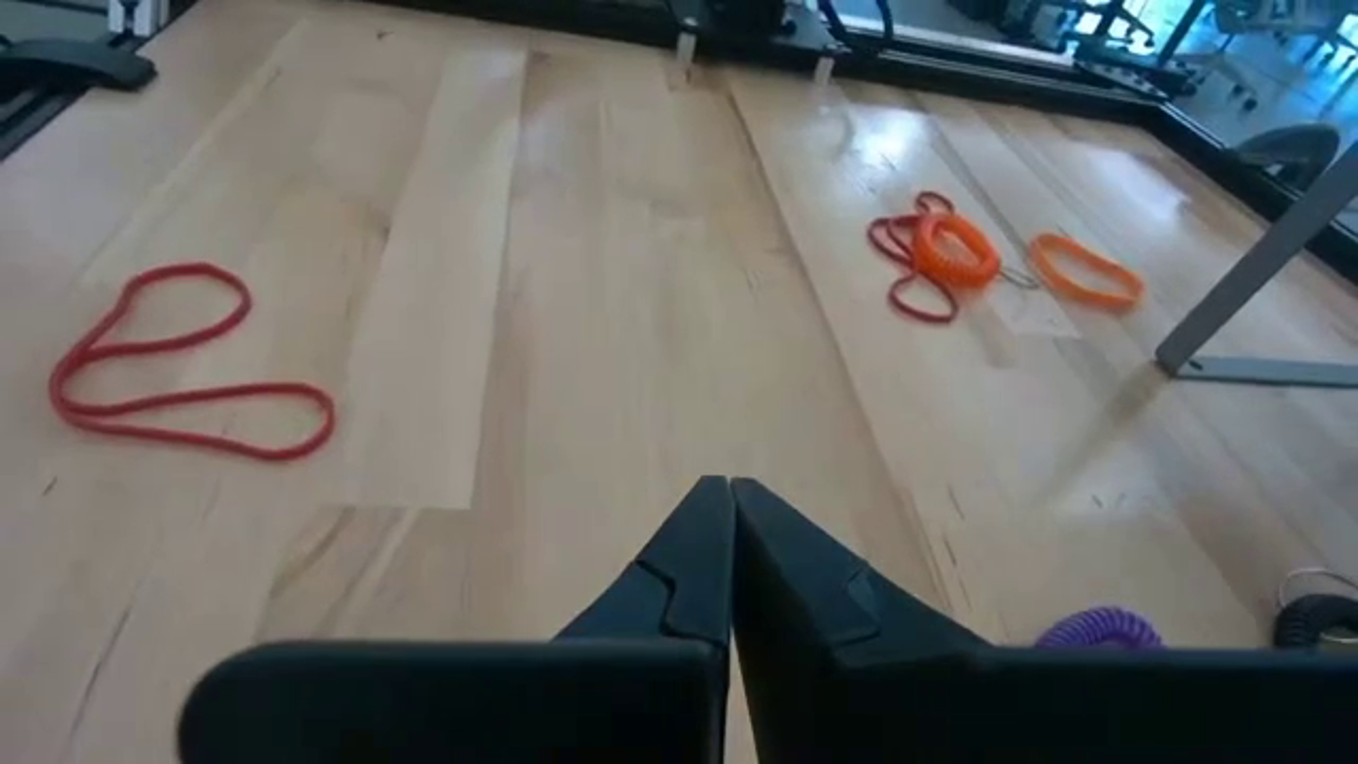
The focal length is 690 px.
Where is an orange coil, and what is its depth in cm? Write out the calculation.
Position in the image: (1115, 300)
Endpoints: (1030, 249), (1136, 302)
Span in pixels = √((1136 − 1030)² + (302 − 249)²) = 119 px
Actual span ≈ 5.9 cm
Distance = focal length × actual span ÷ span in pixels = 690 × 5.9 ÷ 119 = 34.2 cm
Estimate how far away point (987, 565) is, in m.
0.22
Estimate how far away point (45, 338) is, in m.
0.21
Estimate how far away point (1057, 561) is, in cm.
22.5
